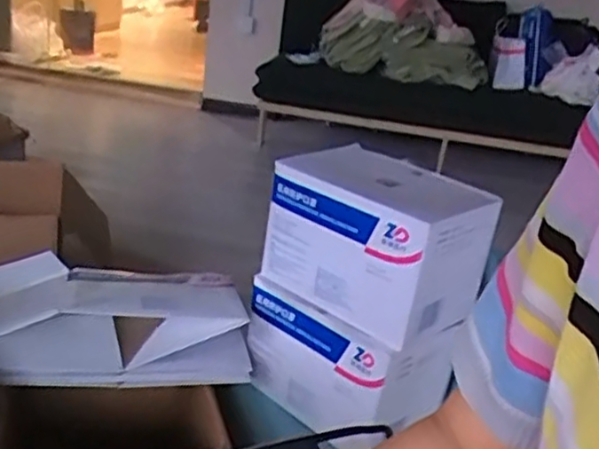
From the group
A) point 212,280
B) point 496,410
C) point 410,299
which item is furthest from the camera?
point 212,280

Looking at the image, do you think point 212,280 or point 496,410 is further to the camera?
point 212,280

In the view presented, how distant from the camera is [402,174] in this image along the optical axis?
1074mm

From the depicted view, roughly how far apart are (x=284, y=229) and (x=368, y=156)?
18.6 centimetres

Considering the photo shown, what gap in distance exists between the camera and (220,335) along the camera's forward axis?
1027 millimetres

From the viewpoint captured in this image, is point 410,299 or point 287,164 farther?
point 287,164

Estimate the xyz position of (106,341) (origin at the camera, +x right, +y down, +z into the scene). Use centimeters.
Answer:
(-27.9, 16.9, 99.9)

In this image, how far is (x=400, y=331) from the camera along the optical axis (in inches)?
36.76

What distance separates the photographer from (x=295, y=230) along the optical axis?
3.313ft

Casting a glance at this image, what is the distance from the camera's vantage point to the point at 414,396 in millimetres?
1015

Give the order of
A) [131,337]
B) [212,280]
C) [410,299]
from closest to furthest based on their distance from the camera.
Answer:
[410,299], [131,337], [212,280]

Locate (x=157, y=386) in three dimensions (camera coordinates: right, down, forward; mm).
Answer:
(-210, 240, 1028)

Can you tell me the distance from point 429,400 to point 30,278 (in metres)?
0.663

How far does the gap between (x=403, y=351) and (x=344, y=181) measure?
25.6 centimetres

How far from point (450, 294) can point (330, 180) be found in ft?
0.763

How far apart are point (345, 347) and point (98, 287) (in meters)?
0.381

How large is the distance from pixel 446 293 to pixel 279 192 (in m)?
0.278

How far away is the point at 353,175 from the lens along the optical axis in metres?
1.041

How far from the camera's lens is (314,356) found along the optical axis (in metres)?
1.031

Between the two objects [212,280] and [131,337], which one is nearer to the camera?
[131,337]

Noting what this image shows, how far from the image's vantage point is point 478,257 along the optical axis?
3.351 ft

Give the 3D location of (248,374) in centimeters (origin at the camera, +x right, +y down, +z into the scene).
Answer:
(-7.8, 22.8, 106.4)

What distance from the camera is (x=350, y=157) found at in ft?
3.562
